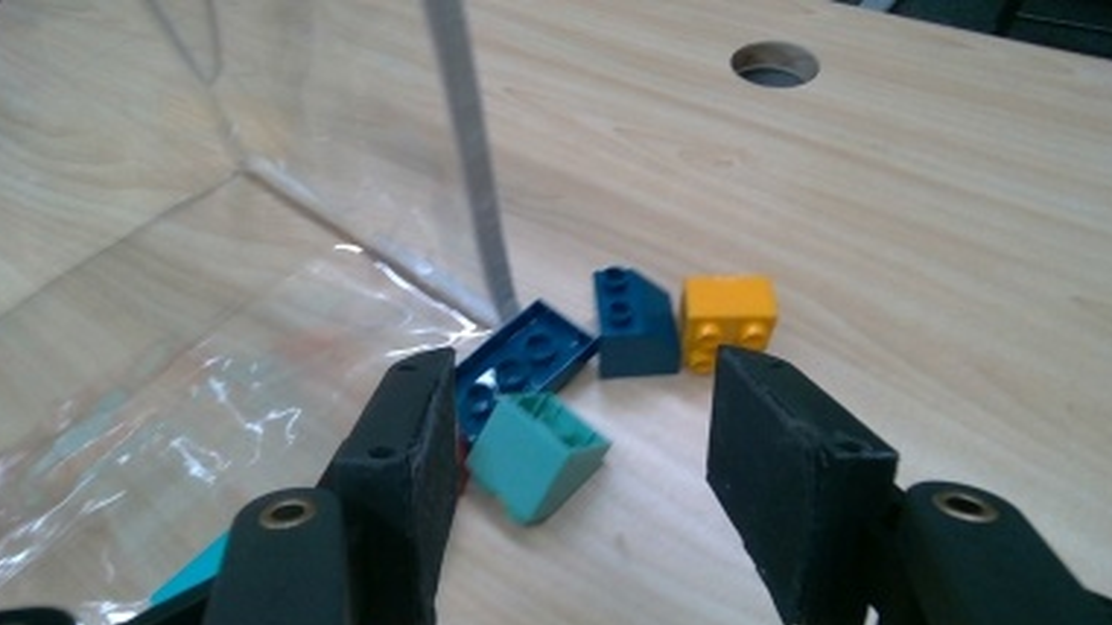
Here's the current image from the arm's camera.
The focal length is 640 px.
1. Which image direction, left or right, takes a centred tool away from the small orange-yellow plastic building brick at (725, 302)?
left
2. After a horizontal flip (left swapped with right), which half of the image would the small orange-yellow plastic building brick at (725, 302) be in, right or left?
left
